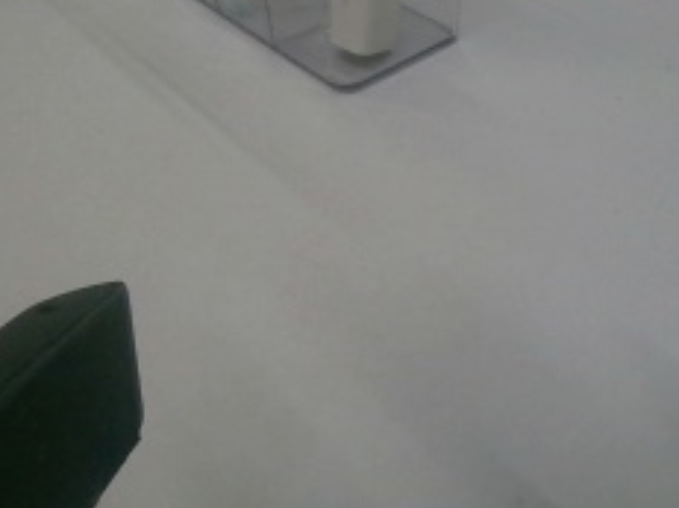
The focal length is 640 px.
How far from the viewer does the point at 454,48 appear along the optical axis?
0.240 m

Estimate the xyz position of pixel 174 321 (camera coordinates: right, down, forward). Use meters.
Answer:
(-0.041, 0.017, 0.161)

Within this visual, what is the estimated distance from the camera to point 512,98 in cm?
21.5

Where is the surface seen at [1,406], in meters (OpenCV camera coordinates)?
(-0.032, 0.015, 0.063)

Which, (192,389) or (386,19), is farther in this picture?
(386,19)

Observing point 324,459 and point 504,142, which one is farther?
point 504,142

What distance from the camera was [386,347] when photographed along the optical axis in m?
0.151

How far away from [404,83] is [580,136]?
6.4 cm

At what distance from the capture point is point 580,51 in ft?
0.763

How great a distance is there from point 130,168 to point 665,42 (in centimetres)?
19.7

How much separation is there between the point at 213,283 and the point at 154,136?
0.071m

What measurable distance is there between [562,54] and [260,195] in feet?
0.415

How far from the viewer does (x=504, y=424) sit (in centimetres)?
13.5

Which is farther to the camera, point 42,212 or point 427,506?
point 42,212

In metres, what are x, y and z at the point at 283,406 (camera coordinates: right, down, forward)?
(-0.012, 0.034, 0.143)

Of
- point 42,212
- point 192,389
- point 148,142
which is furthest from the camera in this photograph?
point 148,142

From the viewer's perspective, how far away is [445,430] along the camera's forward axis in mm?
136

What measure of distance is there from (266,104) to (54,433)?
0.168 m

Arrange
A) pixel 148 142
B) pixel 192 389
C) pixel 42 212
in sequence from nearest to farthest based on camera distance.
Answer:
1. pixel 192 389
2. pixel 42 212
3. pixel 148 142

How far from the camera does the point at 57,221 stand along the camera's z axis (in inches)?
7.47

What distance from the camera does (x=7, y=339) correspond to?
7.4 cm

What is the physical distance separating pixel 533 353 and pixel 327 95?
0.121 meters

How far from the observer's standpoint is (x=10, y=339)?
0.074 m
